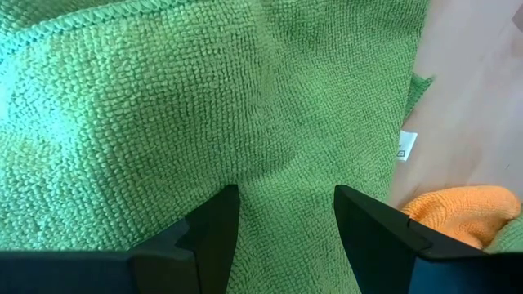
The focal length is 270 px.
fingertip-to-orange microfiber towel at (467, 212) lateral offset ... 4.9 in right
lateral correction for the green towel at (175, 98) ... Left
the green towel at (175, 98) vertical alignment error from the tool axis, hand camera ... 1.6 in up
